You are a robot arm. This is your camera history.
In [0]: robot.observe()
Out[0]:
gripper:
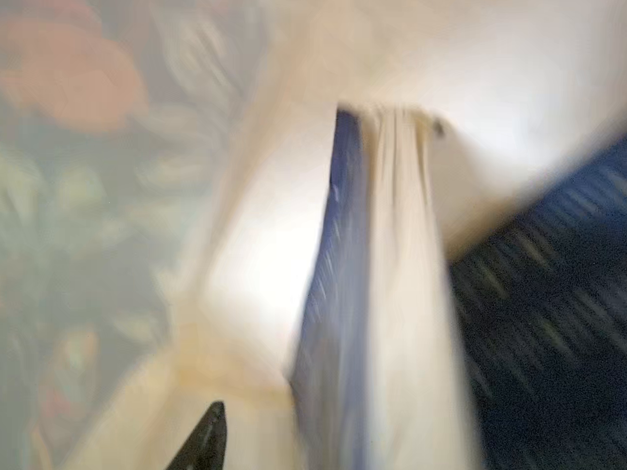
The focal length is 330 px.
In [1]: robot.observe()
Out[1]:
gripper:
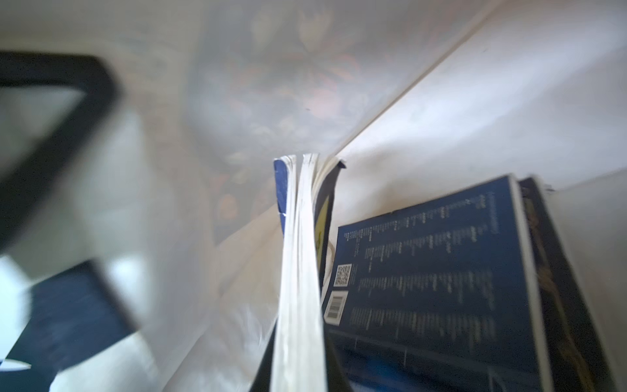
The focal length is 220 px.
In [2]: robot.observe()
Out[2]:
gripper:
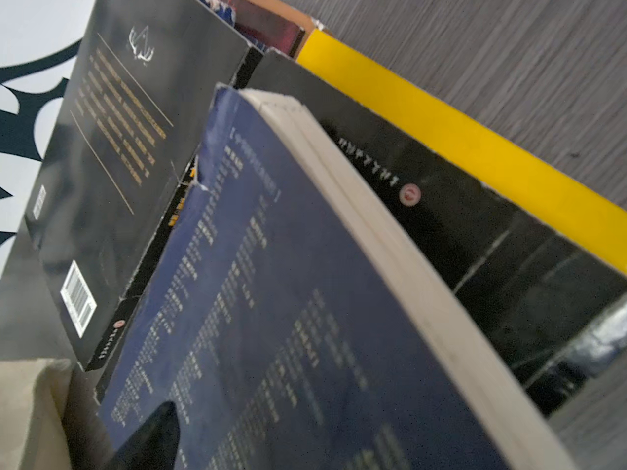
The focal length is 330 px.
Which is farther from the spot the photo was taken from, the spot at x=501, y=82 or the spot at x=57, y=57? spot at x=57, y=57
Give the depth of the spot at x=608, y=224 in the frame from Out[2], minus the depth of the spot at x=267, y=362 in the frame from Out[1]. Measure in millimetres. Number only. 23
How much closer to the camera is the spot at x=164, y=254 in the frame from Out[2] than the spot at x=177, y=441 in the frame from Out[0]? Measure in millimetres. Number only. 48
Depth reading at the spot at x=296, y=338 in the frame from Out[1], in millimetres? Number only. 69
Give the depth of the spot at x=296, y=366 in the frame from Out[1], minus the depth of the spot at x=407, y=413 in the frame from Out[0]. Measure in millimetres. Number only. -21
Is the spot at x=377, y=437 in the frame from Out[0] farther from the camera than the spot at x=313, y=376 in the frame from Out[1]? yes
